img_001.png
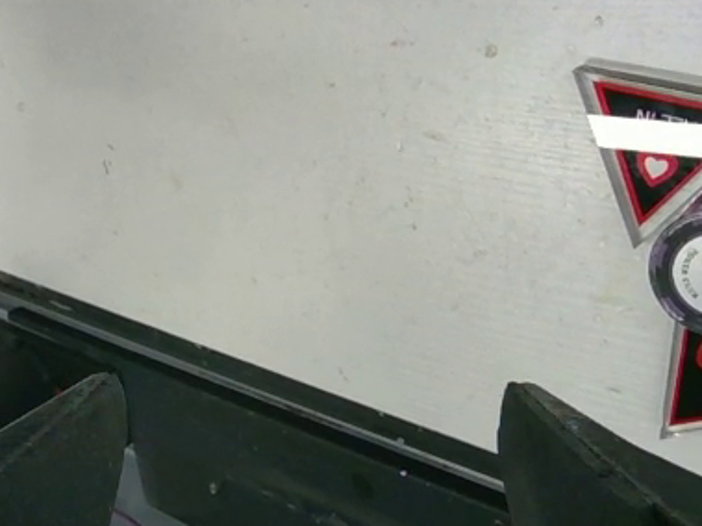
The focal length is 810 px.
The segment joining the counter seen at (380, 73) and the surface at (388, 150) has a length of 3.5 cm.
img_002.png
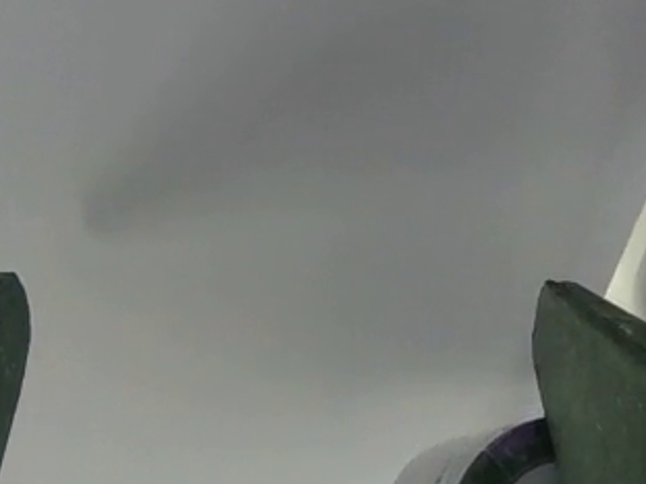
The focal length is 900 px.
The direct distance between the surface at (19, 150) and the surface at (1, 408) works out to 3.9 cm.
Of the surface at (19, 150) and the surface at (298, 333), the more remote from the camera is the surface at (298, 333).
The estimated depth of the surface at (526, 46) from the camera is 13.3 cm.
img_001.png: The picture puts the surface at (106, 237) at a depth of 52.2 cm.
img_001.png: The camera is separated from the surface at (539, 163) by 32.5 cm.
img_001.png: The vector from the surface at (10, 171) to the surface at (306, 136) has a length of 27.6 cm.
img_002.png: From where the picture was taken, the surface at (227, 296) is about 16.9 cm away.
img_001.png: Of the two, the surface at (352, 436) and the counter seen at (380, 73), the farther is the surface at (352, 436).
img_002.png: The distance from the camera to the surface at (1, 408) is 13.5 cm.
